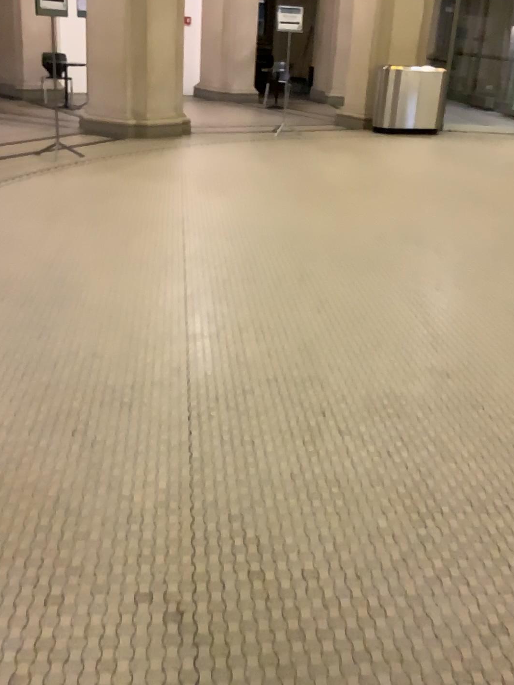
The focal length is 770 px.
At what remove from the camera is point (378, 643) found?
1985 millimetres

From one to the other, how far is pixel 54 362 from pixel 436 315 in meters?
2.11

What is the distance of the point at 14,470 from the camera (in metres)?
2.65

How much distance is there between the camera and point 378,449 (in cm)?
294

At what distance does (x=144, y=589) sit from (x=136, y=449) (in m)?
0.78

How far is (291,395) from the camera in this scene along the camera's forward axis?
333 centimetres

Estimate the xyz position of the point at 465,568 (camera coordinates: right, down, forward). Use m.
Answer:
(0.62, 0.67, 2.30)

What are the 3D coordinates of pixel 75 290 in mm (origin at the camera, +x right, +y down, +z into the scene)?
(-1027, -296, 4389)

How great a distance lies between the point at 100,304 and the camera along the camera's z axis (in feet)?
13.8

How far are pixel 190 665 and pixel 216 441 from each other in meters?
1.12

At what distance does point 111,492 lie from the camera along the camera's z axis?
2567 mm

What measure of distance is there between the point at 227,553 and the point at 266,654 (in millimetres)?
414

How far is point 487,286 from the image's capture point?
4.86 m

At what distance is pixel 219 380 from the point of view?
3.43 m

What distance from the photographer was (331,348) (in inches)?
151

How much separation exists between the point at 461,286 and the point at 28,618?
3548 mm

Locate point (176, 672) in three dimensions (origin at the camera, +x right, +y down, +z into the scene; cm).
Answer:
(-19, 79, 186)
